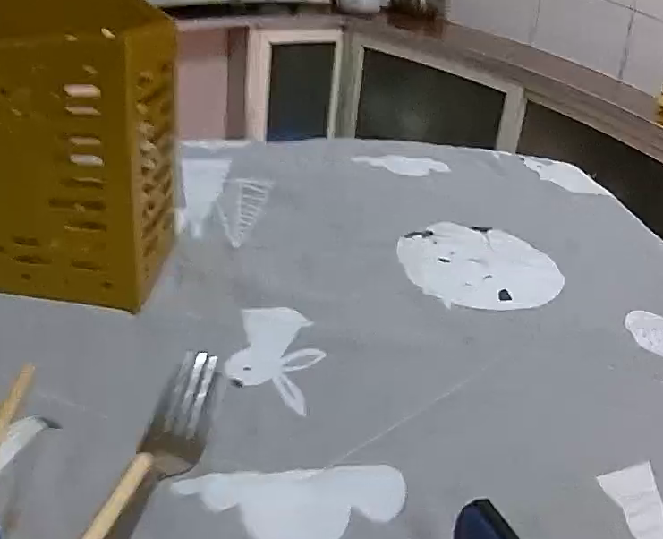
Between the spot at pixel (x=192, y=165) and the yellow slotted utensil holder seen at (x=35, y=149), the greater distance from the camera belongs to the spot at pixel (x=192, y=165).
Measured from the camera, the spot at pixel (x=471, y=251) is 34.1 cm away.
Of the spot at pixel (x=102, y=217) and the spot at pixel (x=442, y=523), the one sitting further away is the spot at pixel (x=102, y=217).
The distance between the camera and the spot at pixel (x=152, y=204) comes out to 25.3 cm.
From the viewpoint of this photo, the spot at pixel (x=513, y=260) is 34.4 cm away.
The depth of the spot at pixel (x=128, y=55) is 19.3 cm.
